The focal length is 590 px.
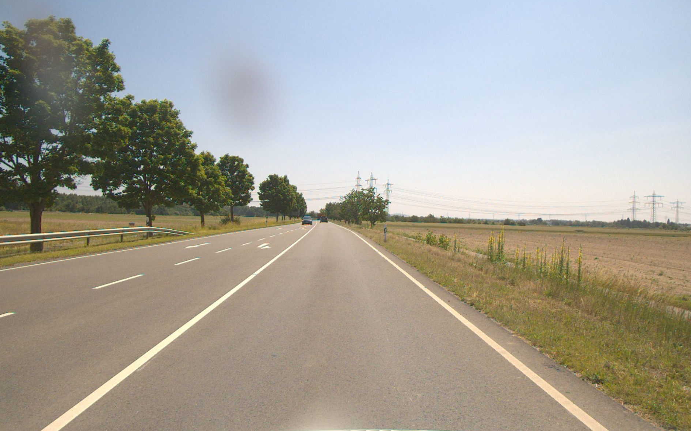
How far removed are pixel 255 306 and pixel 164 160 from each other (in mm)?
32429

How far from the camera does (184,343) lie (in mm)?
7009

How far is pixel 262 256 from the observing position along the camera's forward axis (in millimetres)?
21950

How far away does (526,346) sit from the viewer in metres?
7.03

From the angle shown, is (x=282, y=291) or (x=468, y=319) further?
(x=282, y=291)

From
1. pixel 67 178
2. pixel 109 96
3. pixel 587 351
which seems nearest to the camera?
pixel 587 351

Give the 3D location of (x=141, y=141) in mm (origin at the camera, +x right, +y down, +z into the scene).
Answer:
(-13658, -4729, 39573)

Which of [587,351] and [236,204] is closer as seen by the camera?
[587,351]

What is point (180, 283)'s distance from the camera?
42.7ft

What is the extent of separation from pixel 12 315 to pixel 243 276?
20.6 ft

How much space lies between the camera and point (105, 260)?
63.5ft

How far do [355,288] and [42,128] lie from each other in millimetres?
17358

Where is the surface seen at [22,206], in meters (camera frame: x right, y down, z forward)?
(-13.36, -0.36, 24.49)

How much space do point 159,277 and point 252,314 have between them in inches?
242

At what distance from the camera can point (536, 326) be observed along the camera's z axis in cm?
805

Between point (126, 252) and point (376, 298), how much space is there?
15.8m

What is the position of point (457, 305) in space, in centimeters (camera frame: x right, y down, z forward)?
(191, 147, 1009)

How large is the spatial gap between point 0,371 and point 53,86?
21.2 metres

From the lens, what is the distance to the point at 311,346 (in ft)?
22.4

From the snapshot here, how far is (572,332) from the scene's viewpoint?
7778mm

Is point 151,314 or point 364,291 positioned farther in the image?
point 364,291

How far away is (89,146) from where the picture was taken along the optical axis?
2413 cm

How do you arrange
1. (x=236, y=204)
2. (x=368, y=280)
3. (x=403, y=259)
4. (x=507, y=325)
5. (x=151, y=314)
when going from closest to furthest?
(x=507, y=325), (x=151, y=314), (x=368, y=280), (x=403, y=259), (x=236, y=204)
